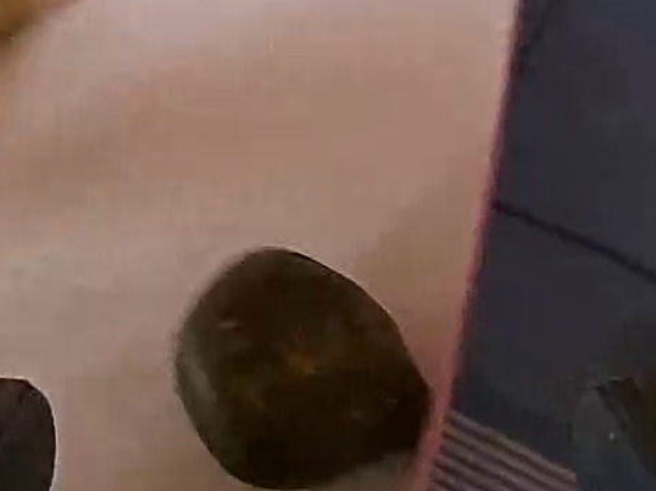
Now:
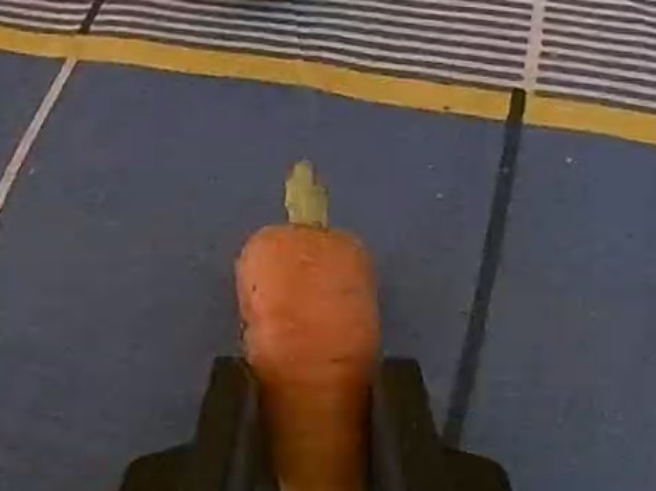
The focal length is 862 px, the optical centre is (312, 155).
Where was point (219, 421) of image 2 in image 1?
on the gripper
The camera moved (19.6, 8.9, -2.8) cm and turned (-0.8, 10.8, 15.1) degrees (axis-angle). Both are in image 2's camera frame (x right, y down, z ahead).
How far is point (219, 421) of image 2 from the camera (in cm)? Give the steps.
In image 1: it moves with the camera, so can't triangulate
Depth: about 9.6 cm
